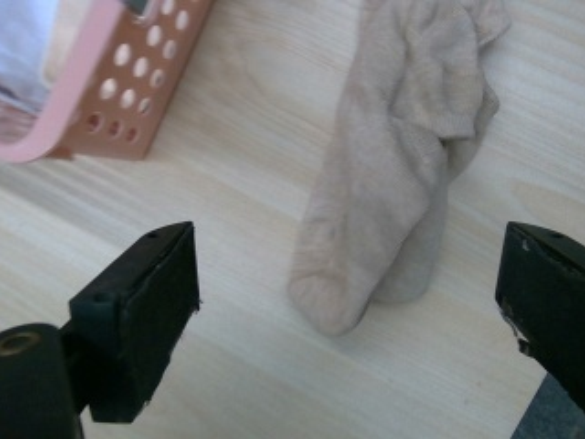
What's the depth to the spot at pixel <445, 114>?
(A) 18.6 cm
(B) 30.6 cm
A
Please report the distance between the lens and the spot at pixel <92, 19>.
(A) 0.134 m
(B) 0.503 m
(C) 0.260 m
A
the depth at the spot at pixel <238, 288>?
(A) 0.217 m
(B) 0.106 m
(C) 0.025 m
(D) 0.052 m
A
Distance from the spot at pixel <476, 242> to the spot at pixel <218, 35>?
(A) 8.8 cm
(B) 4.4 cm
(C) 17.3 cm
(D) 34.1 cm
C
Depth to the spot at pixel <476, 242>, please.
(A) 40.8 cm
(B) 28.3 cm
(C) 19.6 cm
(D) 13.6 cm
C
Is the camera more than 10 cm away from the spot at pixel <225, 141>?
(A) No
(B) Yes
B
